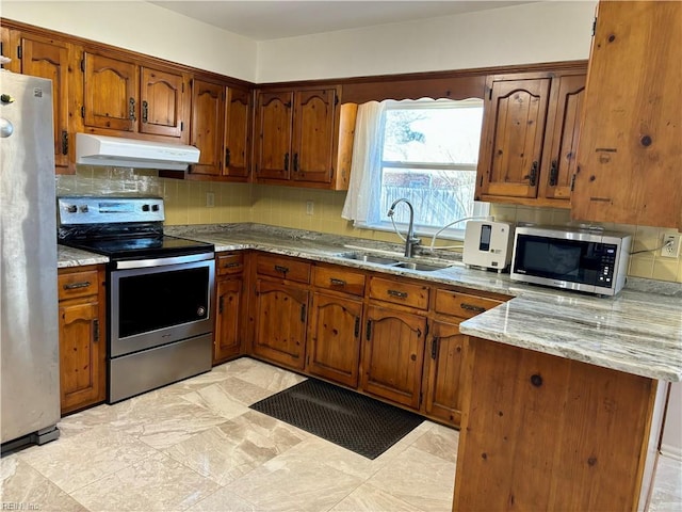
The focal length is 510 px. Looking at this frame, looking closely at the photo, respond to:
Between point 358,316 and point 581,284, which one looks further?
point 358,316

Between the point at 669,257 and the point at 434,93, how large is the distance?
1655 mm

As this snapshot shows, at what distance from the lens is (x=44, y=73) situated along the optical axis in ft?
9.16

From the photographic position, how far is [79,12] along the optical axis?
9.62 ft

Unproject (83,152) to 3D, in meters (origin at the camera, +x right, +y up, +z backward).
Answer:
(-1.50, 0.60, -2.95)

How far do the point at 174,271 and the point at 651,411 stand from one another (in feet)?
8.46

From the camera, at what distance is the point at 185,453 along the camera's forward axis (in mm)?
2504

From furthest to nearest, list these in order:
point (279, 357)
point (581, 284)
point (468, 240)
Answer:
point (279, 357) > point (468, 240) > point (581, 284)

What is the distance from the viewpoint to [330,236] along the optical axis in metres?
4.03

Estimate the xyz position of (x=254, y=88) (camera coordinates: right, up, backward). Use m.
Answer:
(-0.69, 1.33, -4.02)

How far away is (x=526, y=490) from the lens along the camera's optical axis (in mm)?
1743

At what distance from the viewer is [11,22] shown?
264 centimetres

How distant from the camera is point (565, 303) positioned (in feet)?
7.73

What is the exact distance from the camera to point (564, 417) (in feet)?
5.46

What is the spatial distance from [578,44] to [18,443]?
11.5 ft

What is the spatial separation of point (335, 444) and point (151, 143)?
2147 mm

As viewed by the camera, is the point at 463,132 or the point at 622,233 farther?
the point at 463,132

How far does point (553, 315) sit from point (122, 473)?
2015 mm

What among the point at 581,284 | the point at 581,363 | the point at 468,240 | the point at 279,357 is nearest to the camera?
the point at 581,363

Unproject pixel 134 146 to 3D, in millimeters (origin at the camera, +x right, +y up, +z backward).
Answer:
(-1239, 656, -3051)

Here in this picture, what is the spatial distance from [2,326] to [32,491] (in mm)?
718

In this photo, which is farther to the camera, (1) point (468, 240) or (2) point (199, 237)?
(2) point (199, 237)

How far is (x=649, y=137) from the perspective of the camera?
1.60 meters
